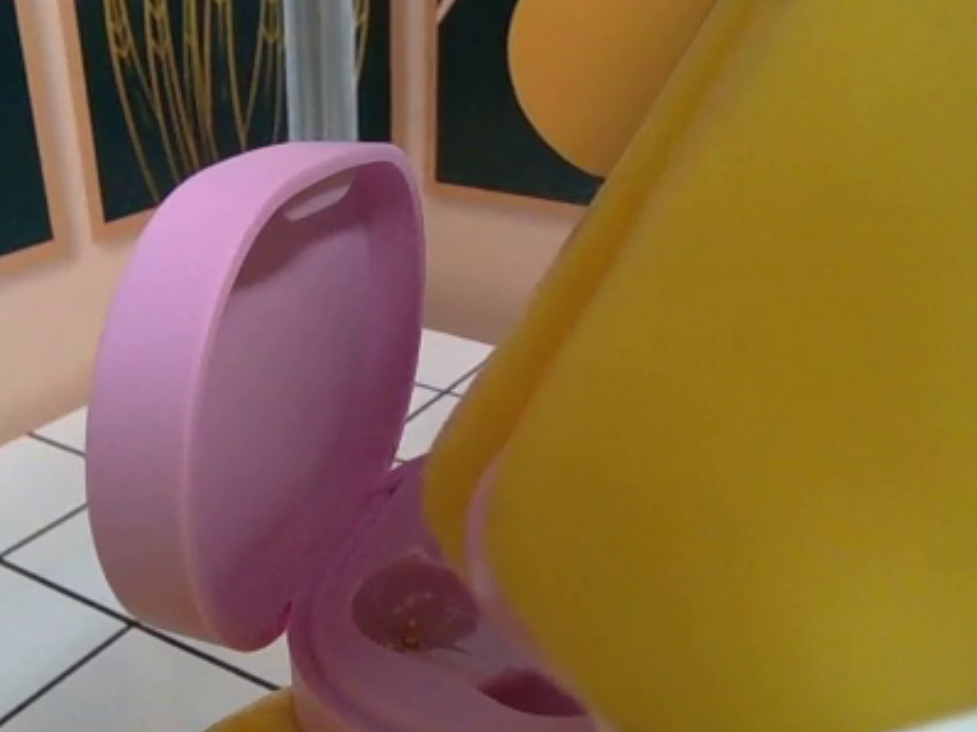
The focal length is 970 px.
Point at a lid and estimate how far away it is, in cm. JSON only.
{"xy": [255, 363], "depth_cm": 9.3}
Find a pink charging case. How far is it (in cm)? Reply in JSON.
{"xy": [255, 510], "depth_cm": 9.2}
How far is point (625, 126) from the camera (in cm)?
73.3
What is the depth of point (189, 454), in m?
0.065
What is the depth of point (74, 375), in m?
0.669
